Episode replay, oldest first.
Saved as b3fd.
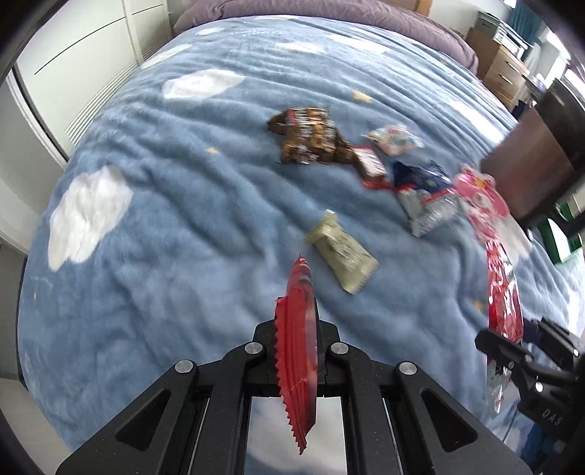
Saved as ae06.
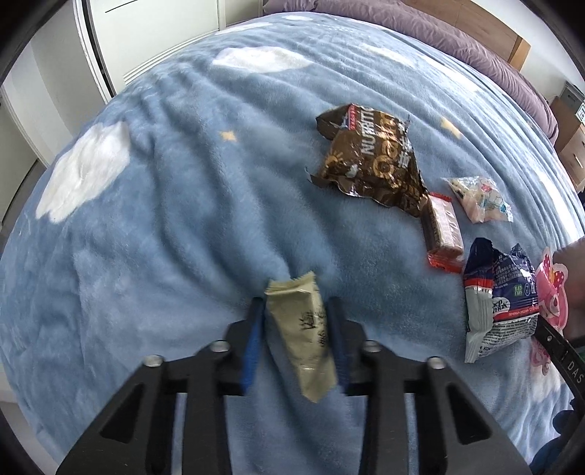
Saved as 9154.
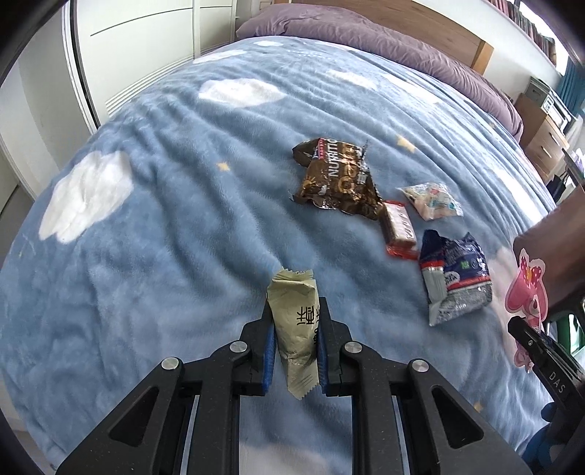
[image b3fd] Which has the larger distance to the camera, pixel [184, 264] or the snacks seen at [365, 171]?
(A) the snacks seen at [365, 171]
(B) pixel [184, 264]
(A)
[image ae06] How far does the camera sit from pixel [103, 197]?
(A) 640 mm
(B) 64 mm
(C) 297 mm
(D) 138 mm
(D)
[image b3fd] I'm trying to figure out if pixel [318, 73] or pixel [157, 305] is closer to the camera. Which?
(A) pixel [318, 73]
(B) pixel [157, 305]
(B)
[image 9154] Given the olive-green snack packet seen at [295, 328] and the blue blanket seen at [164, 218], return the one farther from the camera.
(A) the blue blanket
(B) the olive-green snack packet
(A)
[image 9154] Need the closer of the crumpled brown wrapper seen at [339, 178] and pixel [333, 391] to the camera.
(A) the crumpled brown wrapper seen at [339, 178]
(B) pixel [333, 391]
(B)
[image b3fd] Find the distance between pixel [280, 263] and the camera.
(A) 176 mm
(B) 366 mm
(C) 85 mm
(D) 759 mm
(A)
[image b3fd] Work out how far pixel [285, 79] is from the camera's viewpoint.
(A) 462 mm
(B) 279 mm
(B)
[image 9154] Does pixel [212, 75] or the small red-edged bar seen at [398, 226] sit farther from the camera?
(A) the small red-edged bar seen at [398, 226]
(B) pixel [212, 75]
(B)
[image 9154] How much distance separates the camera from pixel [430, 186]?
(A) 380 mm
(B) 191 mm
(B)
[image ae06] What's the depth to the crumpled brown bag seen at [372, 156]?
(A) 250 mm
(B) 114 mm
(B)
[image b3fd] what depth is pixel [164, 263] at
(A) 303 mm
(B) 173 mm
(B)
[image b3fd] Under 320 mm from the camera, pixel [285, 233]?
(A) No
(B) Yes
(B)
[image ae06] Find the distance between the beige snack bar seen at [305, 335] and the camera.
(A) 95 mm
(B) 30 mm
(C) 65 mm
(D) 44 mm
(A)
